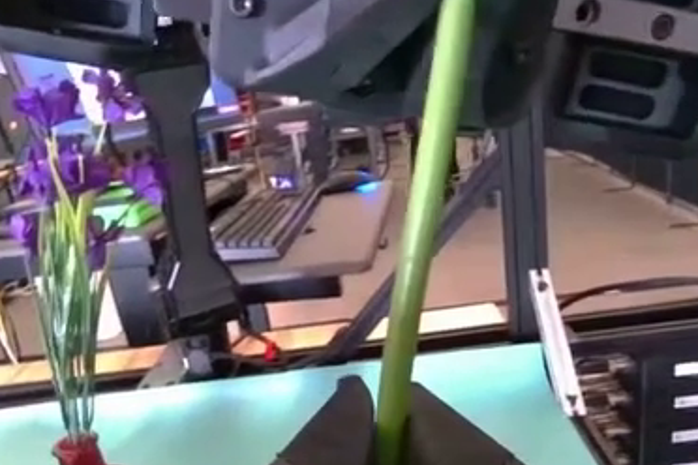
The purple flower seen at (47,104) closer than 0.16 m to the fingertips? No
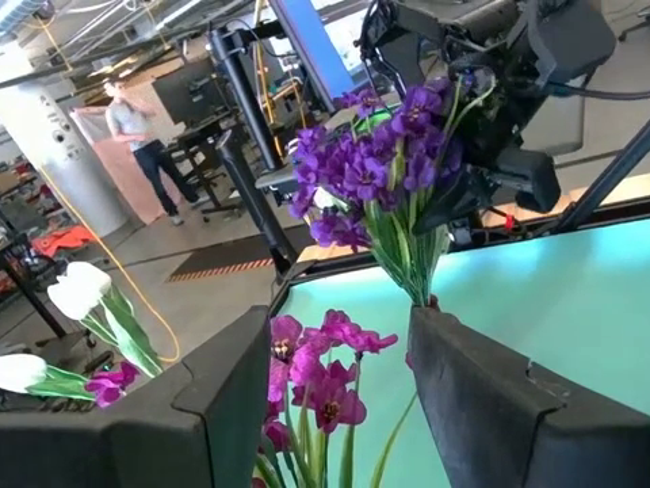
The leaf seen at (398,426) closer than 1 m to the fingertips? Yes
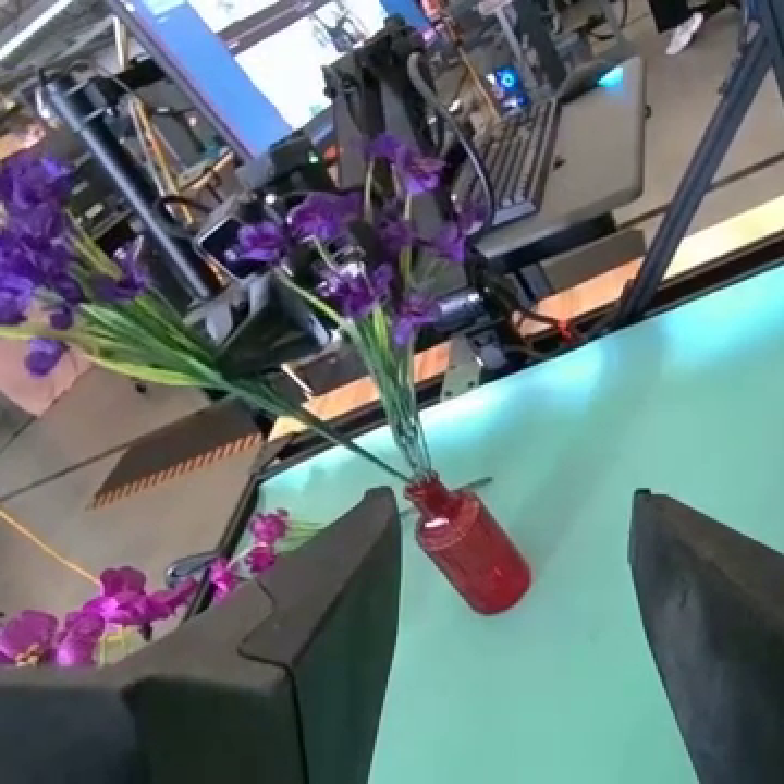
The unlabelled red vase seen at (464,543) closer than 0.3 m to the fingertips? No
